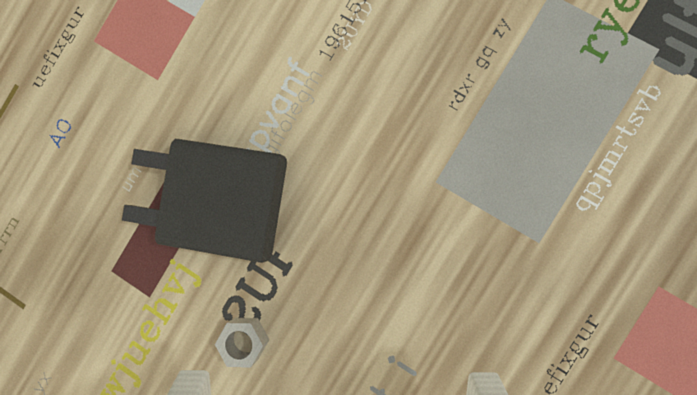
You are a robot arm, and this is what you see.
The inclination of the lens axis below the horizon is 83 degrees.
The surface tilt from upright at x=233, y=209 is 90 degrees.
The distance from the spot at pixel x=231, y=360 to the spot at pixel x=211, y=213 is 2.2 in.
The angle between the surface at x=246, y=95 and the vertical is 90 degrees.
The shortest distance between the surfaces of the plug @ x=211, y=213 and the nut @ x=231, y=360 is 0.9 in.
